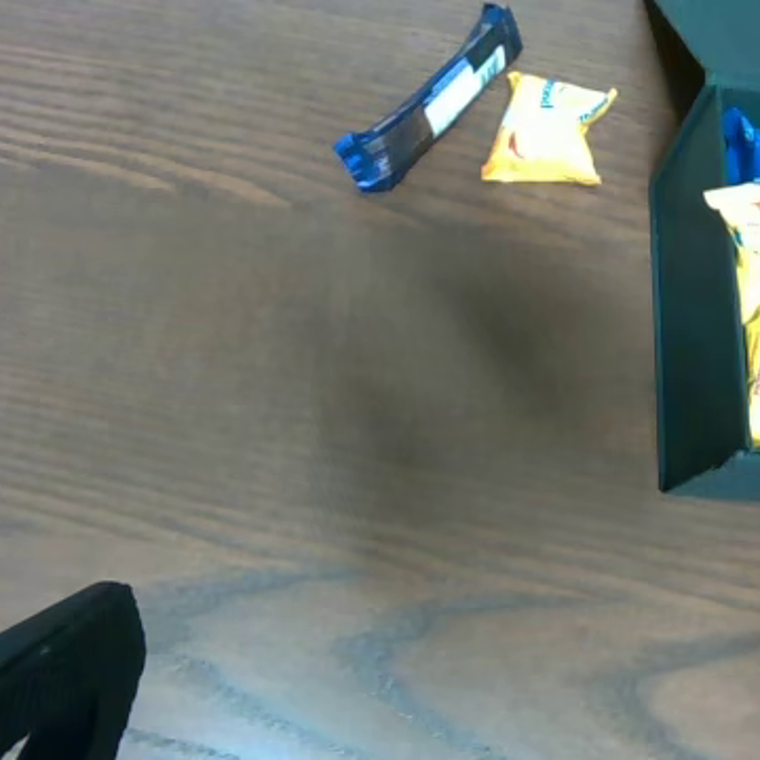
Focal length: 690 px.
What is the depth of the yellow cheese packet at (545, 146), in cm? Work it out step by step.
Physical size ≈ 5.4 cm
Edge pixels: (540, 181), (557, 83)
Size in the image = √((557 − 540)² + (181 − 83)²) = 99 px
Distance = focal length × physical size / size in the image = 690 × 5.4 / 99 = 37.6 cm
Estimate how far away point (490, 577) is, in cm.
31.0
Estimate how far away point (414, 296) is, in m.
0.355
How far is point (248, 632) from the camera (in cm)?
29.4
